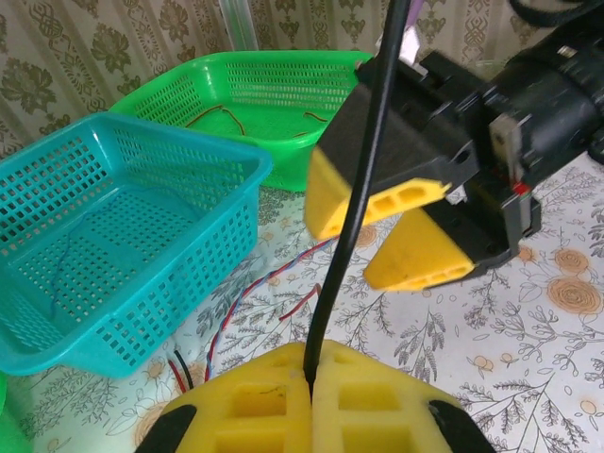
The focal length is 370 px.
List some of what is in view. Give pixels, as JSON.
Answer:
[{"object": "cables", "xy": [344, 236]}]

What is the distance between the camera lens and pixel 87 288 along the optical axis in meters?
0.414

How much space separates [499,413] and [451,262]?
0.130 meters

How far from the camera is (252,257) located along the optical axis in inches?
16.13

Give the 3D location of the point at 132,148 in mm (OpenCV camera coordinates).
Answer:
(-237, -108, 502)

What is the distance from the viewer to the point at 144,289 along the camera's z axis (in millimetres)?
258

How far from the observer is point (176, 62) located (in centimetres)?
68.9

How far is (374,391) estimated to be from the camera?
2.86 inches

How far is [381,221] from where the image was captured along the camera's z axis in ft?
1.371

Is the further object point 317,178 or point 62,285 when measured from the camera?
point 62,285

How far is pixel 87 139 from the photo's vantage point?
0.515 m

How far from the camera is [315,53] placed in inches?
22.65

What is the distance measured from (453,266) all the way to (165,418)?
0.610 ft

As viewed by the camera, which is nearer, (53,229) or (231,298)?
(231,298)

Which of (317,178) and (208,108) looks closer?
(317,178)

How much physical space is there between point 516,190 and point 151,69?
26.18 inches

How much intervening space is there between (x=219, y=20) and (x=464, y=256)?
0.747 meters

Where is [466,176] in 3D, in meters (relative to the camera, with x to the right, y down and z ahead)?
(0.062, -0.019, 0.140)
